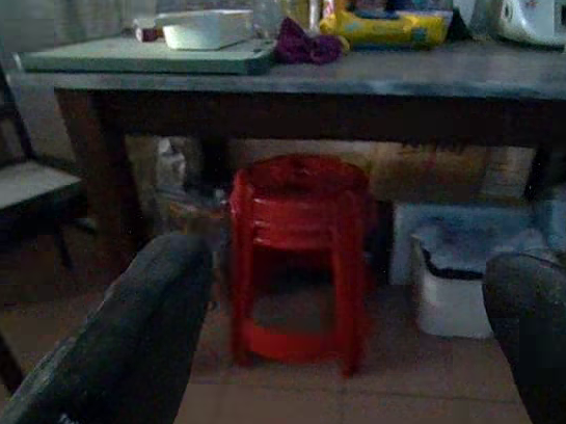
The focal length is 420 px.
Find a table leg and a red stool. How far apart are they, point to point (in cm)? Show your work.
Table leg: pixel (99, 146), depth ≈ 67.9 cm
Red stool: pixel (302, 204), depth ≈ 83.8 cm
Offset across the image ≈ 33.2 cm
Depth offset = 83.8 − 67.9 = 15.9 cm
Straight-line distance = √(offset across the image² + depth offset²) = √(33.2² + 15.9²) = 36.8 cm
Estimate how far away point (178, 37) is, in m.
0.655
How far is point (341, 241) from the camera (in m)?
0.869
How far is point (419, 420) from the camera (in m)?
0.923
